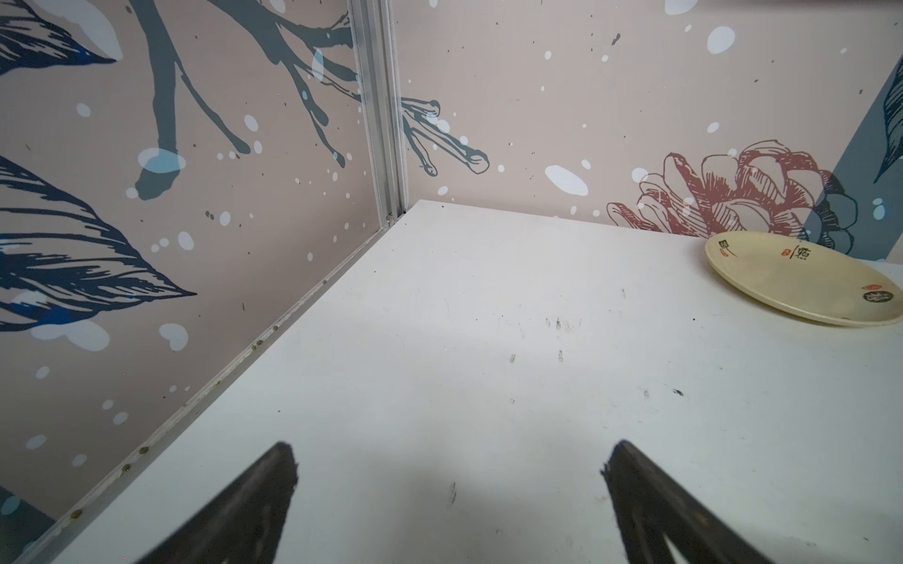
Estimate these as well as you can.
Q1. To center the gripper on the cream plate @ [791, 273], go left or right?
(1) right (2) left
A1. (1) right

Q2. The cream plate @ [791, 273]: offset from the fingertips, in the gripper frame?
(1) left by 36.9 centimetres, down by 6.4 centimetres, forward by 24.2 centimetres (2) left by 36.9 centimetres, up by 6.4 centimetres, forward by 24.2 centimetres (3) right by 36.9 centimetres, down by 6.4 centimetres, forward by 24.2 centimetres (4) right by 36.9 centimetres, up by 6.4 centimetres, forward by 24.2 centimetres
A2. (3) right by 36.9 centimetres, down by 6.4 centimetres, forward by 24.2 centimetres

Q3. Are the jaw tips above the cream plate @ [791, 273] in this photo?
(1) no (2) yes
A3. (1) no

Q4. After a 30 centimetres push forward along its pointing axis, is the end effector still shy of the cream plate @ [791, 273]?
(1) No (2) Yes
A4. (1) No

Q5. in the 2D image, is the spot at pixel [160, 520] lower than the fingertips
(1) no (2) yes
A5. (2) yes

